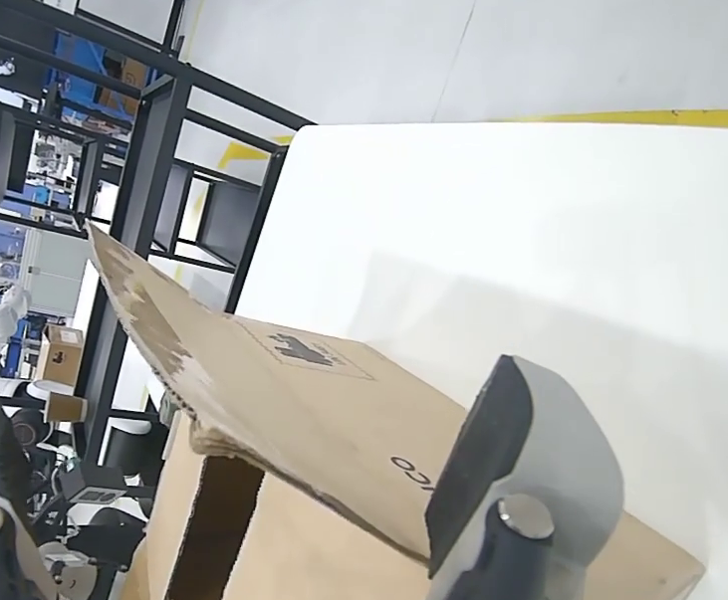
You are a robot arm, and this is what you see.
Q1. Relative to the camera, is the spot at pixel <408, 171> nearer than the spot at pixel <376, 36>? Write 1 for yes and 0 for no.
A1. 1

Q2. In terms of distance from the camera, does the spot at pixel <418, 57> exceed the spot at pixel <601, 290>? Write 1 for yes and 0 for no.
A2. 1

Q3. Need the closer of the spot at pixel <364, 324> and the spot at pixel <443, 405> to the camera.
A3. spot at pixel <443, 405>

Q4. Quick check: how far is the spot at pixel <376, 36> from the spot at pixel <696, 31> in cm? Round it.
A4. 103

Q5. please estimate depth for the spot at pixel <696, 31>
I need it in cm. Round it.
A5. 93

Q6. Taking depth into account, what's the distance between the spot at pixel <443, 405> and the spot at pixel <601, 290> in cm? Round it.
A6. 12

